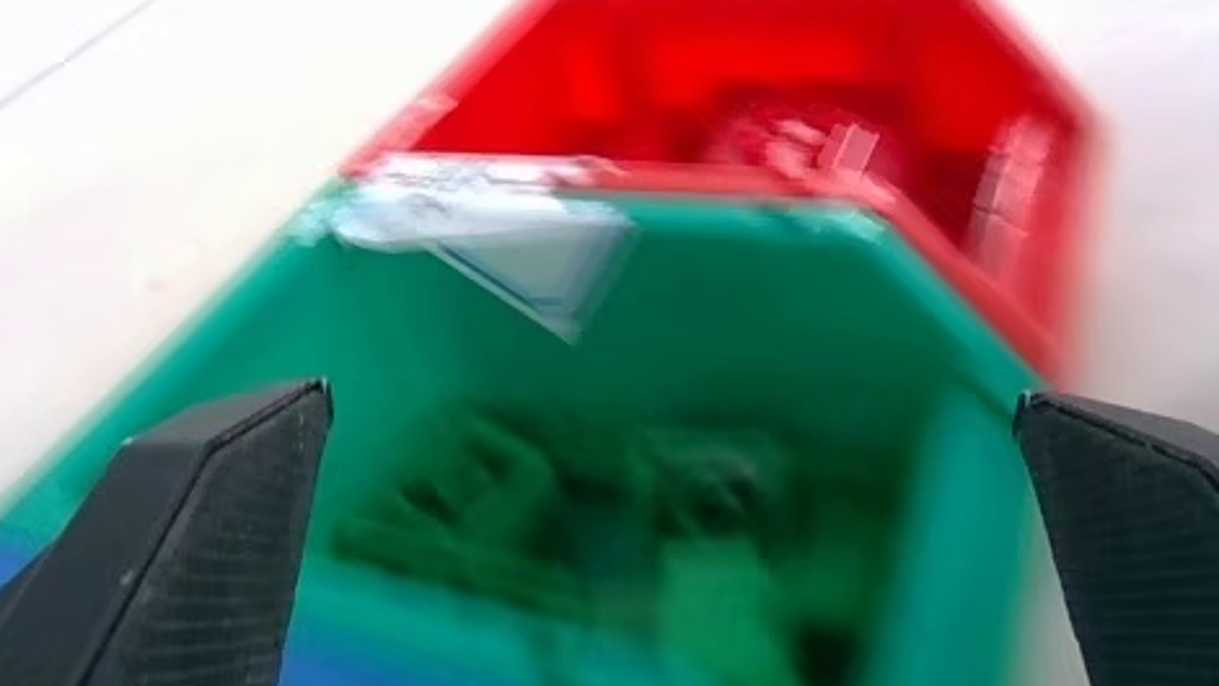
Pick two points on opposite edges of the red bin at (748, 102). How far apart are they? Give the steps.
Actual size ≈ 18.1 cm
Edge pixels: (493, 30), (1086, 199)
Size in pixels = √((1086 - 493)² + (199 - 30)²) = 617 px
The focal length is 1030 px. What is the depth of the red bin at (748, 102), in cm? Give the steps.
Depth = focal length · actual size / size in pixels = 1030 · 18.1 / 617 = 30.2 cm
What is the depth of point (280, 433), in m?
0.091
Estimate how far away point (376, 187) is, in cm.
23.7
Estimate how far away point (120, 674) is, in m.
0.060
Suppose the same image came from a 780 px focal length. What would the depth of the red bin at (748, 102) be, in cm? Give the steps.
Depth = focal length · actual size / size in pixels = 780 · 18.1 / 617 = 22.9 cm
